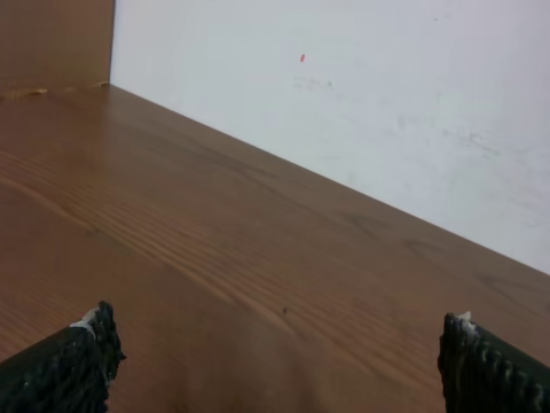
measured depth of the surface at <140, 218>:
40 cm
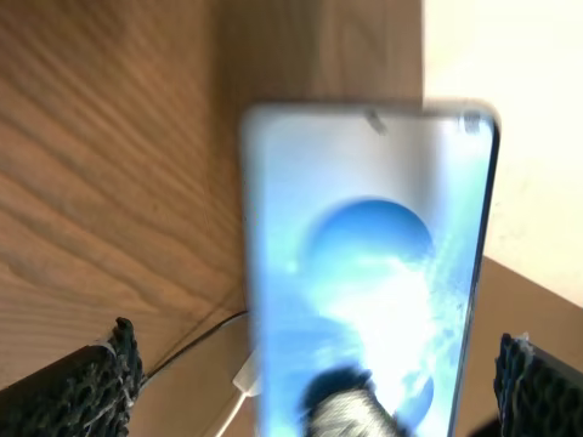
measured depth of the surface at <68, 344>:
24 cm
